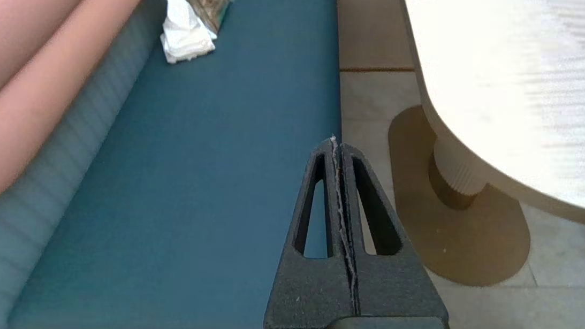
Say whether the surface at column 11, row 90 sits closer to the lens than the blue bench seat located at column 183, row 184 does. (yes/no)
Yes
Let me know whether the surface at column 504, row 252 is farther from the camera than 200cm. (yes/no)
No
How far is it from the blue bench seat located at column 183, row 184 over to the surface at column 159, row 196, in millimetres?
50
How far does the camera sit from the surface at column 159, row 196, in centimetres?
68.5
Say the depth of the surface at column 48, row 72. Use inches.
23.2
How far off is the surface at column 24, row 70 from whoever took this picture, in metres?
0.558
